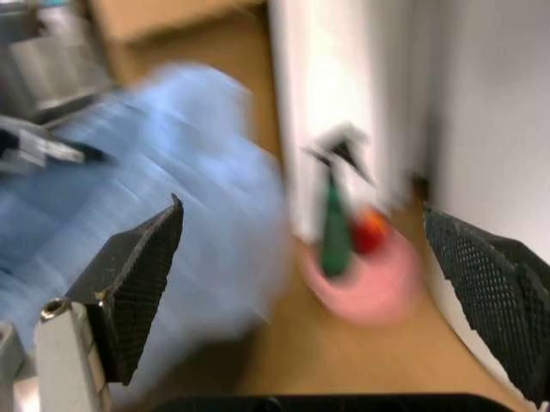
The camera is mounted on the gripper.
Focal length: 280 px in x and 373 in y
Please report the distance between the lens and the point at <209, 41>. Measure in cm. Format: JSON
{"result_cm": 57.8}

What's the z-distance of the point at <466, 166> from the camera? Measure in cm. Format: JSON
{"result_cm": 35.3}

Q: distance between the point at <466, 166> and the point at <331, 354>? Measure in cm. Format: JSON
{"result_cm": 29.3}

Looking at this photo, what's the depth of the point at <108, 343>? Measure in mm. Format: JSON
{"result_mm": 69}

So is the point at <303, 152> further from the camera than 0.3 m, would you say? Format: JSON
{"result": true}

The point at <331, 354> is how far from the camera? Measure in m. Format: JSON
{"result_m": 0.466}

